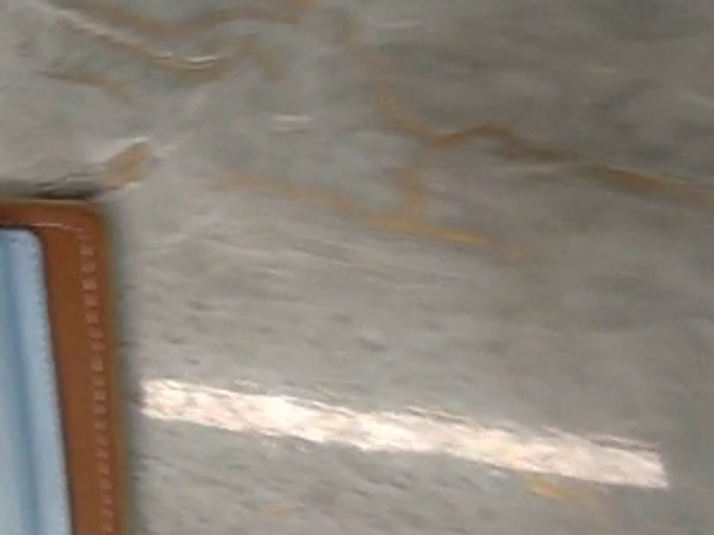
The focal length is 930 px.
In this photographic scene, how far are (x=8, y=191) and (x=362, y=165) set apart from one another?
0.064 meters

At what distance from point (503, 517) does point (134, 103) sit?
3.60 inches

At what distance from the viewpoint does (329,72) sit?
0.467 ft

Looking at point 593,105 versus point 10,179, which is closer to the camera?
point 593,105

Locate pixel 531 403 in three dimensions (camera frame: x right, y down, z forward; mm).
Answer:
(27, 21, 153)

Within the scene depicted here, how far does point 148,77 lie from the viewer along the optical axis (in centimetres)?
14.7

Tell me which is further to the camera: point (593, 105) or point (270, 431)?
point (270, 431)

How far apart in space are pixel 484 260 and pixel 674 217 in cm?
2.7

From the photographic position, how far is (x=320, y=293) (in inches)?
6.04

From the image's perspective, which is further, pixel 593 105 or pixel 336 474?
pixel 336 474

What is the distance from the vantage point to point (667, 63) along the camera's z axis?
134 mm

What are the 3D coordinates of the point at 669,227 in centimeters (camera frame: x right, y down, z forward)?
(4.4, -0.6, 14.1)

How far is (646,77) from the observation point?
135mm

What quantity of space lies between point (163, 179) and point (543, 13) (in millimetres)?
64

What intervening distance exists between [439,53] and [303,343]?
5.2cm

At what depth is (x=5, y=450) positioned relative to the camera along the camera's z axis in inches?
6.28

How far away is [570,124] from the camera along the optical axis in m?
0.139

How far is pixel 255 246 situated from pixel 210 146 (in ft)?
0.059

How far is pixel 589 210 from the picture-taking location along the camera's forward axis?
0.466 ft

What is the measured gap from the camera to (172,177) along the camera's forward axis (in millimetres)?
152

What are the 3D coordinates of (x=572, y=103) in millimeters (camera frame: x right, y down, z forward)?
(30, -23, 138)
